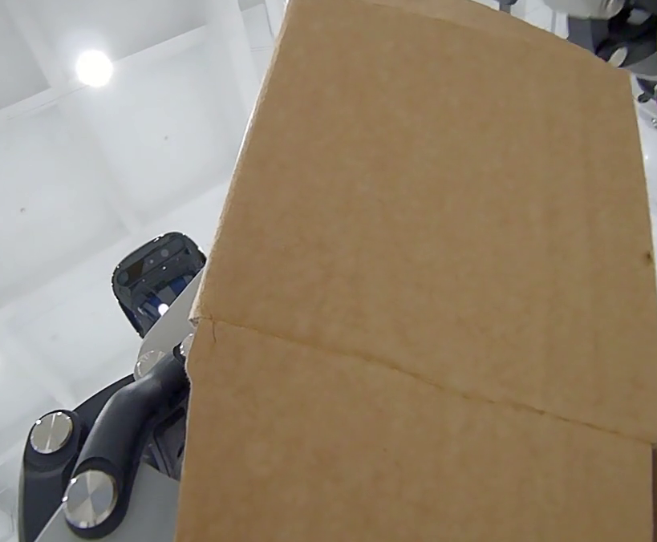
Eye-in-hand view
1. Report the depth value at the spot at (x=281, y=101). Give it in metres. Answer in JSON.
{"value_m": 0.078}
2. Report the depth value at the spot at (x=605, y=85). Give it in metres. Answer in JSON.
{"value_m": 0.099}
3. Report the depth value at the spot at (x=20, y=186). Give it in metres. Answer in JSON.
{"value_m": 2.946}
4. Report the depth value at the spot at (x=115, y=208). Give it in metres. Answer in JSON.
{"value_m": 3.517}
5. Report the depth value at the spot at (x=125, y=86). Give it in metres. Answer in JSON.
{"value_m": 3.083}
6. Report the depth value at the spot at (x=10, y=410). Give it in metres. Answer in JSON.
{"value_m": 3.899}
